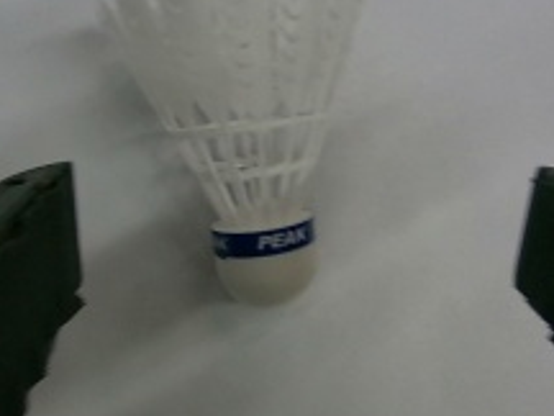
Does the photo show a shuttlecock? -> yep
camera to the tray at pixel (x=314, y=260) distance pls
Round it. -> tray not visible
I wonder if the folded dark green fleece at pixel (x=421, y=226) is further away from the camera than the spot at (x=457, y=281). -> no folded dark green fleece in view
